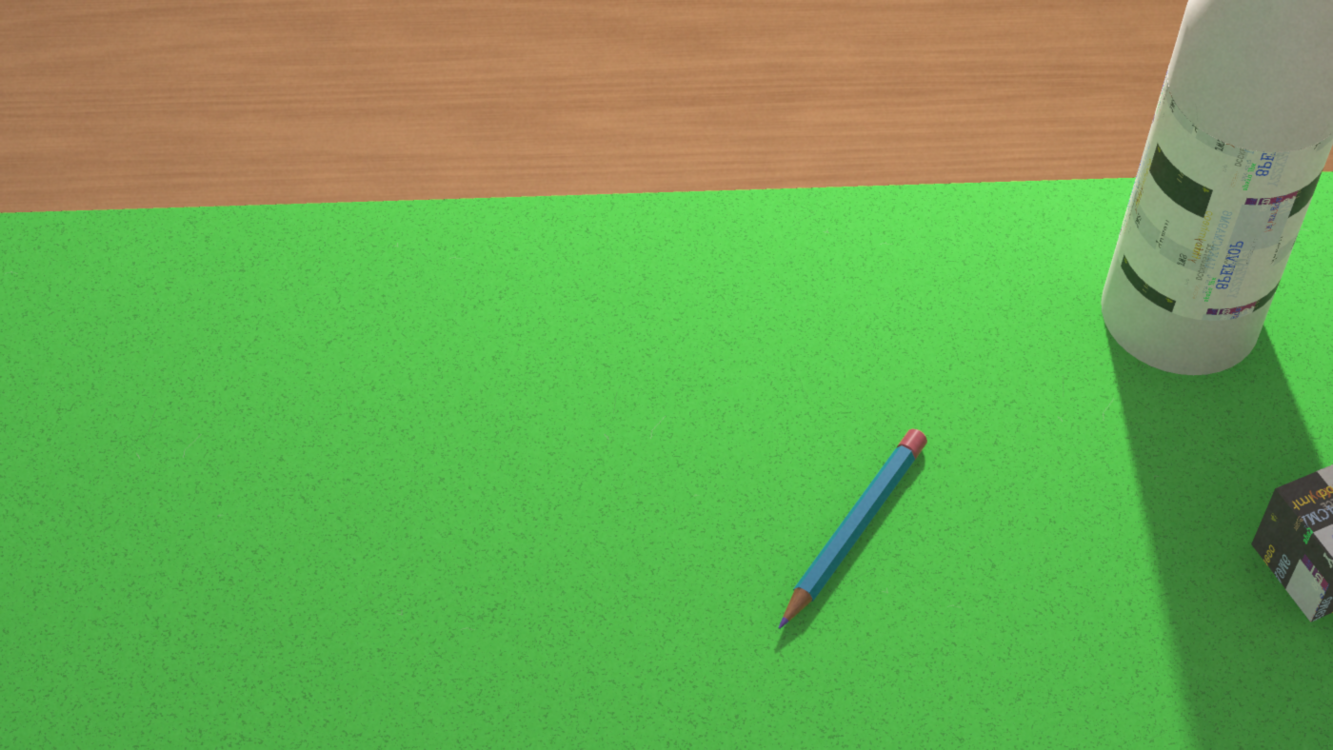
[INFO] measured depth of the pencil near <855, 523> (inches): 39.5
[INFO] lens-to-surface at <1120, 185> distance (inches): 45.3
[INFO] the surface at <1082, 252> camera range (inches): 44.1
[INFO] direct distance the surface at <1276, 161>–the surface at <1082, 252> (inches): 6.7
[INFO] distance camera to the surface at <1276, 161> (inches): 37.9
[INFO] the surface at <1200, 196> depth from viewpoint (inches): 39.0
